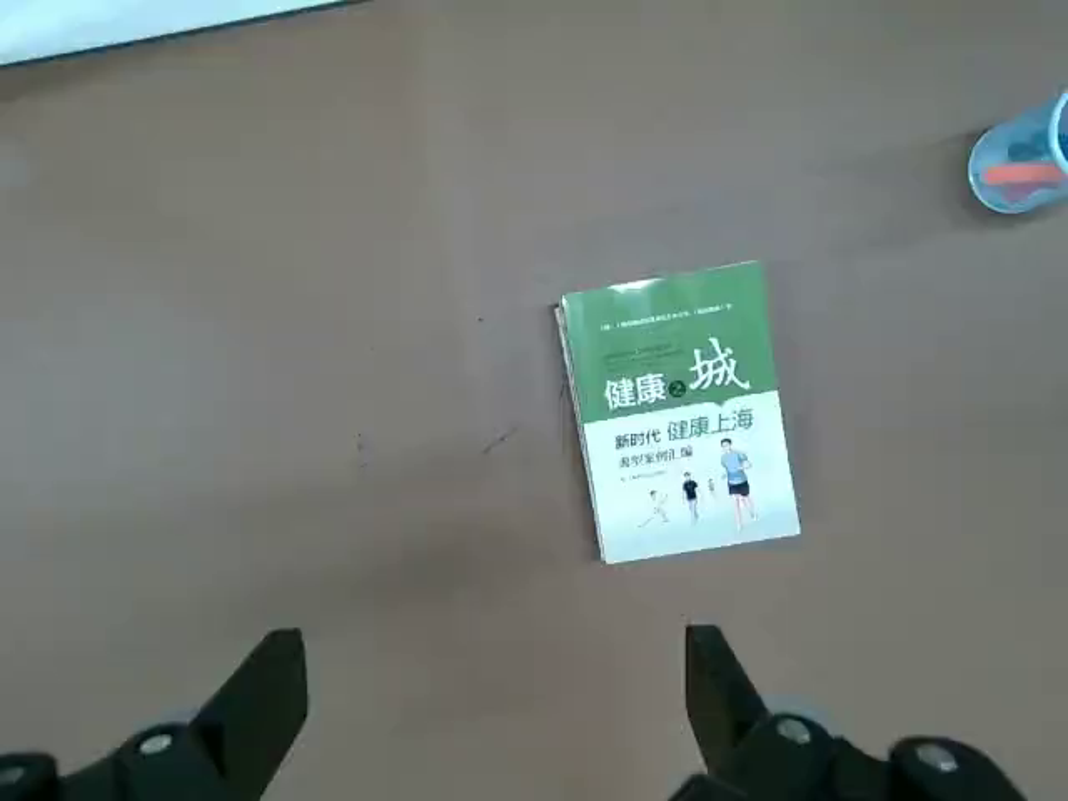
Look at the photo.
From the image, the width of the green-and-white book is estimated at 176 millimeters.
